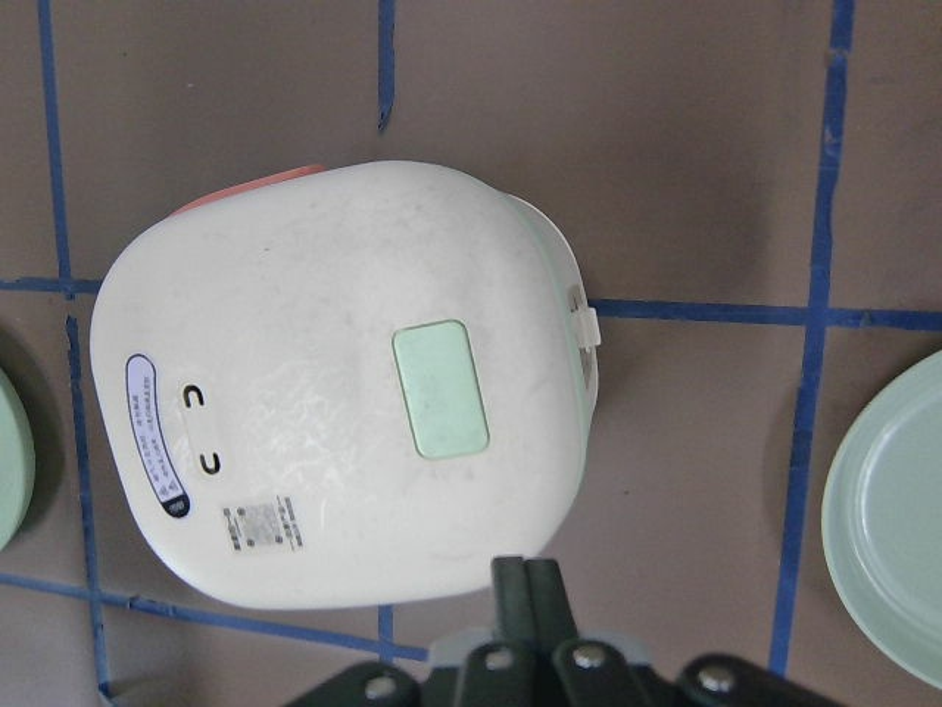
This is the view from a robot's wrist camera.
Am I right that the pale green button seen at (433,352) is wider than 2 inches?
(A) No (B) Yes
(A) No

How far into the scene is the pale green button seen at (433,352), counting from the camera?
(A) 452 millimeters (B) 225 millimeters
(B) 225 millimeters

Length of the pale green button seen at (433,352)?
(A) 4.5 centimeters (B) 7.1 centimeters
(A) 4.5 centimeters

